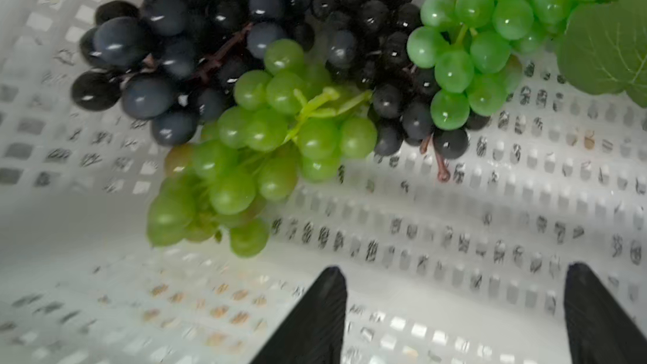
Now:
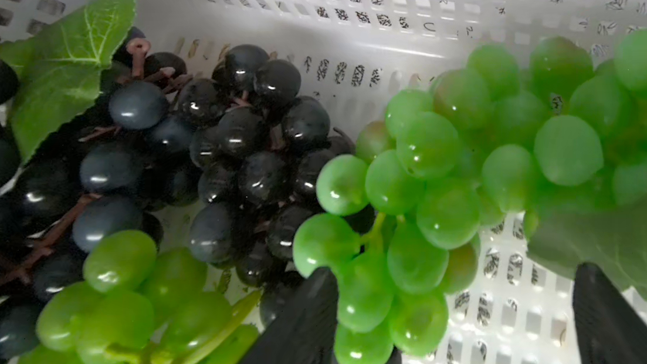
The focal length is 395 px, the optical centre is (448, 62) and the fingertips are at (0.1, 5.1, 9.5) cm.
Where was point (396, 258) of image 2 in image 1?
[477, 49]
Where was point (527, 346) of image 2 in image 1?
[549, 150]
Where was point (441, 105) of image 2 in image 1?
out of view
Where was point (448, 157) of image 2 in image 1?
out of view
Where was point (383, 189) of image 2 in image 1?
[470, 4]
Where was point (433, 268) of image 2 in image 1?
[499, 58]
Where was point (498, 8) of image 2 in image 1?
out of view
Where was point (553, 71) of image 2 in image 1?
out of view
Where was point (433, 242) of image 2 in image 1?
[502, 34]
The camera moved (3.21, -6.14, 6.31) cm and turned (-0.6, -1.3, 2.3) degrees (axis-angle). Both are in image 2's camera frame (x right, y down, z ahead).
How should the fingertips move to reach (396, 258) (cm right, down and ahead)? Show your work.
Same point in image 1: (477, 49)
Lens distortion: small
Corrected for the turn = (477, 49) rotated by (0.6, 1.3, -2.3) degrees = (485, 43)
Shift in y = 43 - 258 = -215 px
Pixels from centre = 43 - 62 = -19 px
Depth = (focal length · move down - pixels from centre · move ahead) / shift = (395 · (-6.14) - (-19) · 6.31) / (-215) = (-2425.3 - (-119.89)) / (-215) = -2305.41 / (-215) = 10.7 cm
Right of the camera ≈ -1.4 cm
Down from the camera ≈ 5.0 cm
Offset = (right, down, depth) - fingertips = (-1.4, 5.0, 10.7) - (0.1, 5.1, 9.5) = (-1.5, -0.1, 1.2) cm
Would the fingertips close on that exact spot? maybe
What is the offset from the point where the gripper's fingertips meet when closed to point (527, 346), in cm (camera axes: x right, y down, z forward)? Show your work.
Same point in image 1: (549, 150)
Lens distortion: small
Corrected for the turn = (549, 150) rotated by (0.6, 1.3, -2.3) degrees = (562, 142)
Shift in y = 142 - 346 = -204 px
Pixels from centre = 142 - 62 = 80 px
Depth = (focal length · move down - pixels from centre · move ahead) / shift = (395 · (-6.14) - 80 · 6.31) / (-204) = (-2425.3 - 504.8) / (-204) = -2930.1 / (-204) = 14.4 cm
Right of the camera ≈ 2.9 cm
Down from the camera ≈ 9.7 cm
Offset = (right, down, depth) - fingertips = (2.9, 9.7, 14.4) - (0.1, 5.1, 9.5) = (2.8, 4.6, 4.9) cm
Would the fingertips close on that exact spot? no
